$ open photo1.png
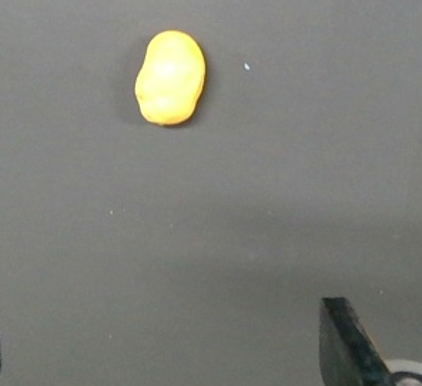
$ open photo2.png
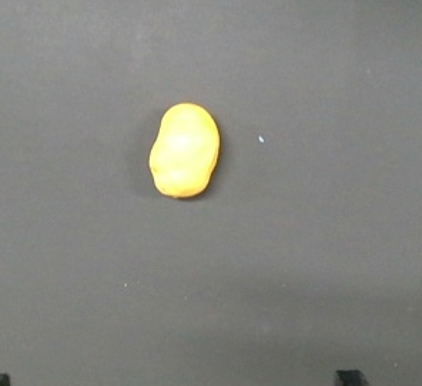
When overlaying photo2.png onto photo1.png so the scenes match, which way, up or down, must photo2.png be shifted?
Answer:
Up.
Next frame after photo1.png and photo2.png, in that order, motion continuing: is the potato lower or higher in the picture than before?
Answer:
Lower.
